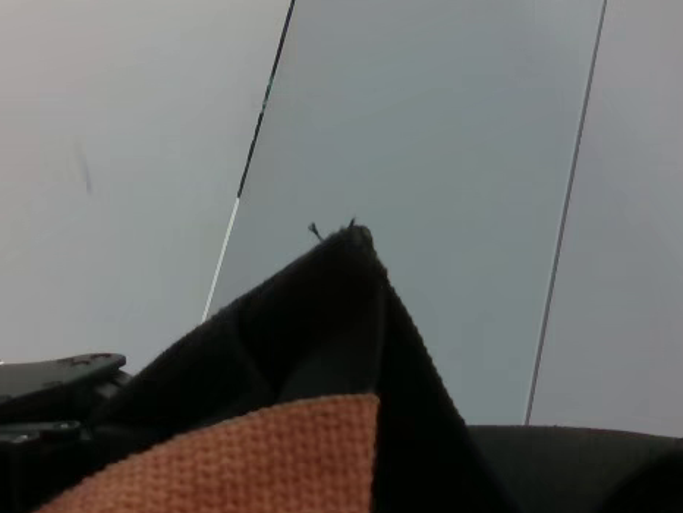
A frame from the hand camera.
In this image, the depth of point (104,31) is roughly 81.9 cm.
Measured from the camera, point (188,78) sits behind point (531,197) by 21.6 cm.
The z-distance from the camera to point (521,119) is 69.5 cm.
